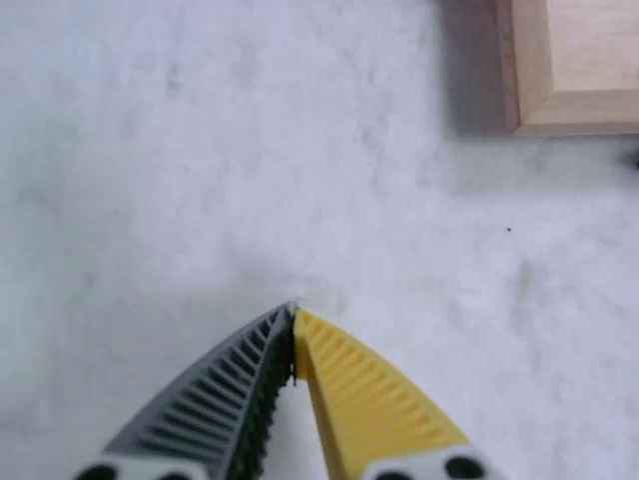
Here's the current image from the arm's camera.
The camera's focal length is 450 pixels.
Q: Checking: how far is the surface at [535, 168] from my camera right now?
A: 5.3 inches
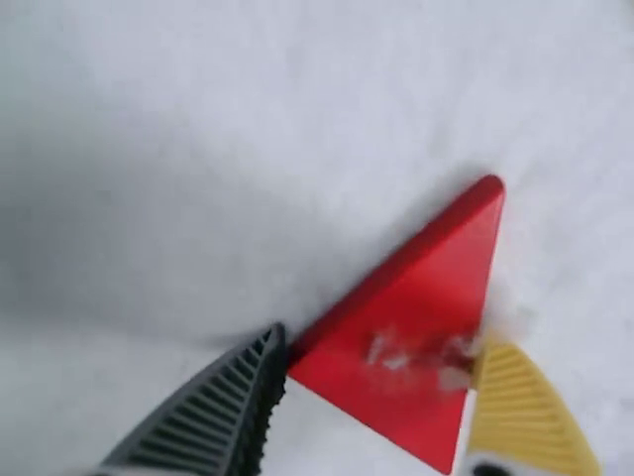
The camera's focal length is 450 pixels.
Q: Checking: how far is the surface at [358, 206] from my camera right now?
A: 3.8 inches
